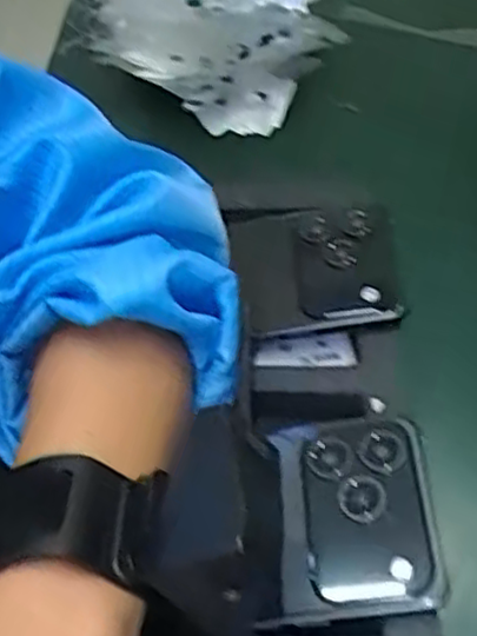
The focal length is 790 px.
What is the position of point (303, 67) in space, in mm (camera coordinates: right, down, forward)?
(43, -167, 516)

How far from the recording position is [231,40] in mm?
488

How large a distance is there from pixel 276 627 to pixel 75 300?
0.436 ft

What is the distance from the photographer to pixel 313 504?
0.30m

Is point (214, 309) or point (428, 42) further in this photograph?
point (428, 42)

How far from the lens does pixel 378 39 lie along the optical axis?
56.3 centimetres

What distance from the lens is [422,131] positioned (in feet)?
1.95

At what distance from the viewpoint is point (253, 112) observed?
0.49 metres

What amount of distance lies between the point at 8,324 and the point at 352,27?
0.39 metres

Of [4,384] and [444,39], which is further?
[444,39]

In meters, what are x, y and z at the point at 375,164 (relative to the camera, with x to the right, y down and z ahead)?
(0.113, -0.127, 0.642)

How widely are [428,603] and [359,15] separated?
43.5 cm

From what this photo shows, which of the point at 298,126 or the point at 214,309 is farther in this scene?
the point at 298,126

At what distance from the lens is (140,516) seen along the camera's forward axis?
238 mm

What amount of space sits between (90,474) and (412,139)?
443 millimetres

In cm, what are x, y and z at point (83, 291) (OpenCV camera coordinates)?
(-5.3, -0.9, 27.0)

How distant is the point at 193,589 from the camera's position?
211mm

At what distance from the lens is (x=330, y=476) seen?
307mm

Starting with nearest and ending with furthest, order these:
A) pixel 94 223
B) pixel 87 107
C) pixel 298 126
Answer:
pixel 94 223 → pixel 87 107 → pixel 298 126

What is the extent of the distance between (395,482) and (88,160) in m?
0.17

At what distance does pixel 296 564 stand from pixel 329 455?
43 mm

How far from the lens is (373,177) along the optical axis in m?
0.65

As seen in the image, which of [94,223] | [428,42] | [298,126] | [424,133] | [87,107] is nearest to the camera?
[94,223]
